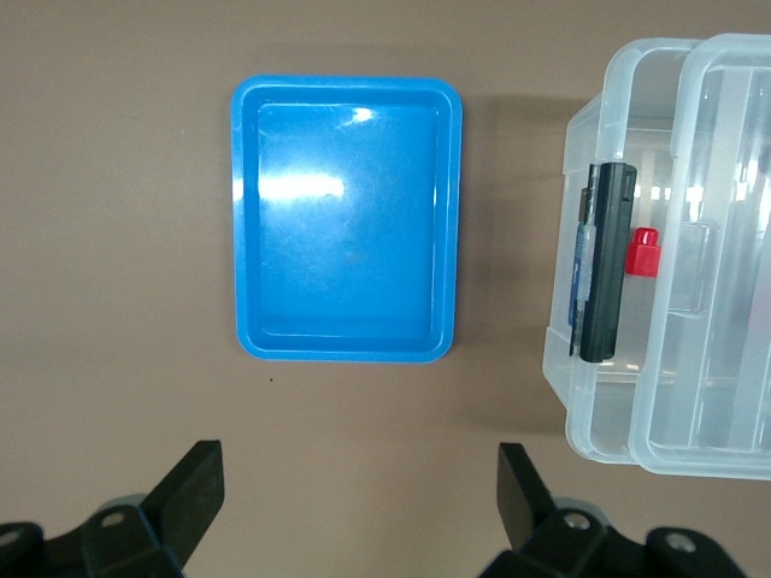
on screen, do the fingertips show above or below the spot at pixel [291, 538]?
above
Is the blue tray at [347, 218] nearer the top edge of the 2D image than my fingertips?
yes
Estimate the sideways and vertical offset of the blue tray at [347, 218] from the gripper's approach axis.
0.042 metres to the left, 0.119 metres up
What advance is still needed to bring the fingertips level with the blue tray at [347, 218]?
~0.422 metres
